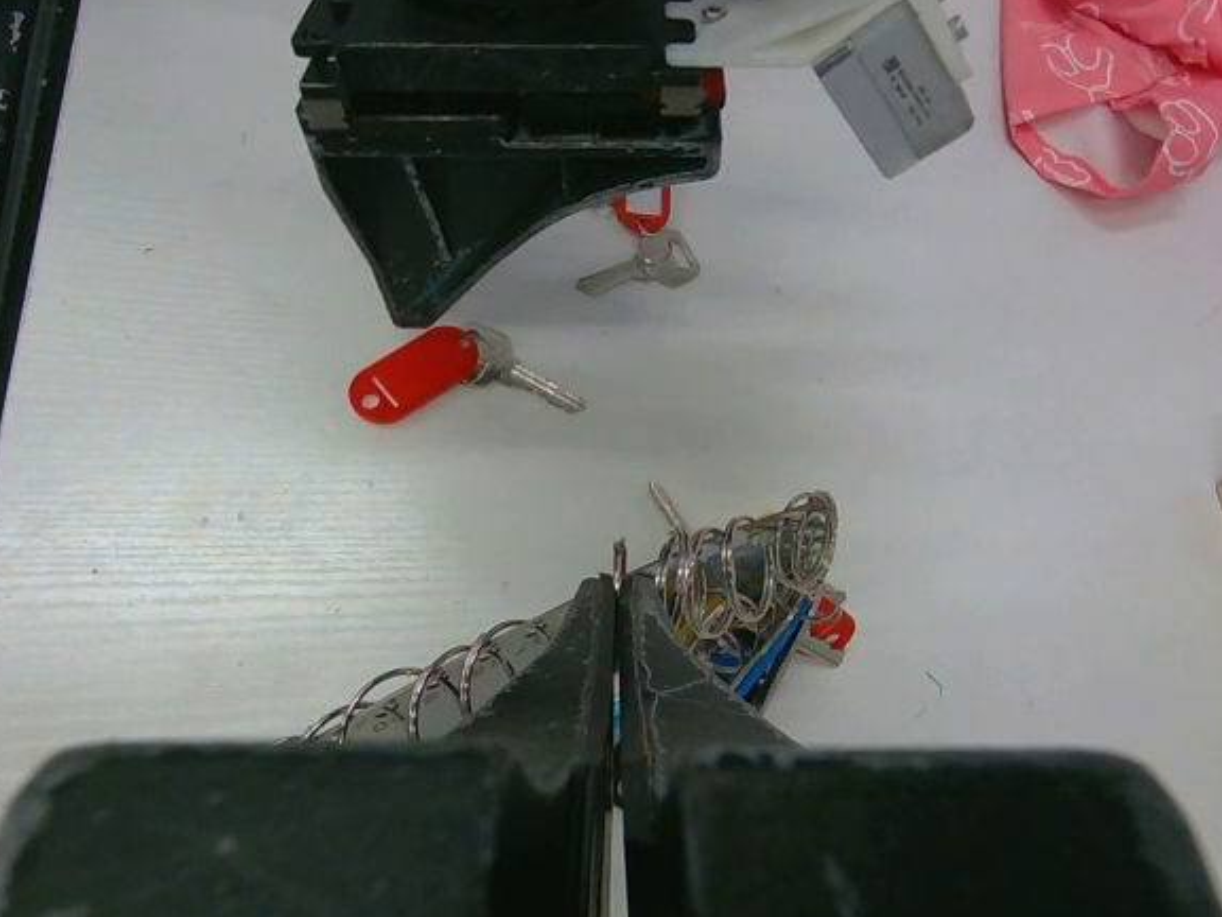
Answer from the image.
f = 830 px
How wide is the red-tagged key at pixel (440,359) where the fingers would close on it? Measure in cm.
About 2.0 cm.

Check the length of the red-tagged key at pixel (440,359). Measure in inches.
About 1.9 in.

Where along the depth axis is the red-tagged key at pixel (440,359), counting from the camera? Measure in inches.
About 11.2 in.

